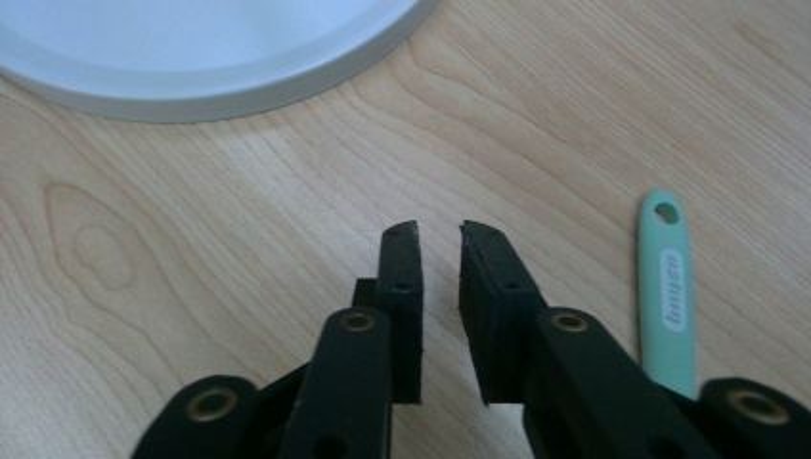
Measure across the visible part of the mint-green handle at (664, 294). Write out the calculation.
True size ~ 1.5 cm
Endpoints: (637, 296), (692, 293)
Size in the image = sqrt((692 - 637)**2 + (296 - 293)**2) = 55 px
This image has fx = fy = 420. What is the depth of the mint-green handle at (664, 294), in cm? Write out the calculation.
Distance = focal length * true size / size in the image = 420 * 1.5 / 55 = 11.5 cm
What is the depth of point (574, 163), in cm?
14.1
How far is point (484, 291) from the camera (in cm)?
7.7
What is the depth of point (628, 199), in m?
0.137
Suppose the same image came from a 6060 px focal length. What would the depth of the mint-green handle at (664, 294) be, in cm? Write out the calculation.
Distance = focal length * true size / size in the image = 6060 * 1.5 / 55 = 165.3 cm
